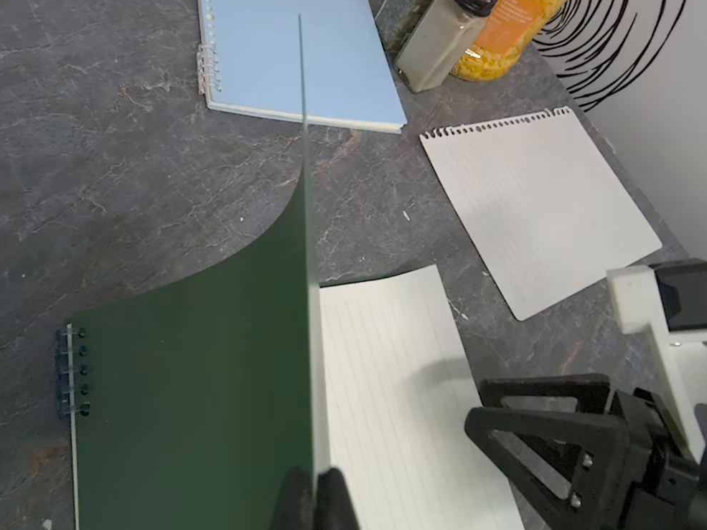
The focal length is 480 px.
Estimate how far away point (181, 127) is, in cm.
36.7
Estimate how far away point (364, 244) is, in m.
0.380
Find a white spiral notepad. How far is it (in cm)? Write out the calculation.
Pixel: (557, 226)
Endpoints: (500, 119), (589, 285)
Span in the image = √((589 - 500)² + (285 - 119)²) = 188 px
True span ≈ 18.2 cm
Distance = focal length × true span / span in the image = 480 × 18.2 / 188 = 46.5 cm
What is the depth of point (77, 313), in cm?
27.2
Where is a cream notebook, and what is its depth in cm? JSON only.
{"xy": [437, 513], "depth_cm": 30.4}
